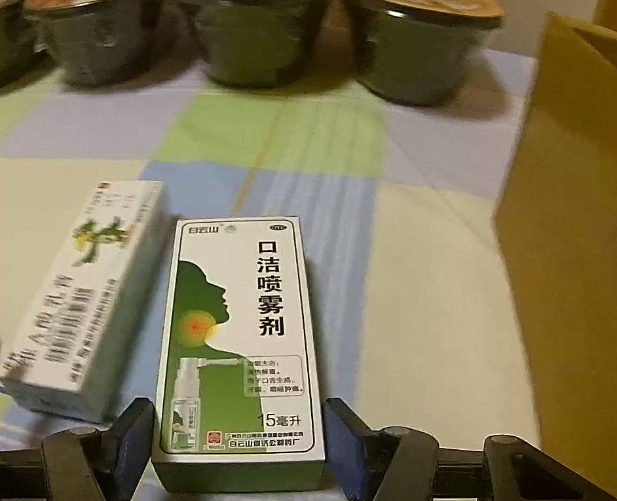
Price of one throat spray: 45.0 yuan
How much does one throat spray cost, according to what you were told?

45.0 yuan

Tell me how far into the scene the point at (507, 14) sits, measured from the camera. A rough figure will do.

757 millimetres.

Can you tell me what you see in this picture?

I see two medicine boxes with Chinese text on a checked tablecloth, the nearer one between black gripper fingers, with dark tubs behind and a brown cardboard-like object at the right.

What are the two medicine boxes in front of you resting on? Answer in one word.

Tablecloth

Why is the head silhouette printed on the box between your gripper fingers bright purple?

The silhouette on that box is green, not purple.

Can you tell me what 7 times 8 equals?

56

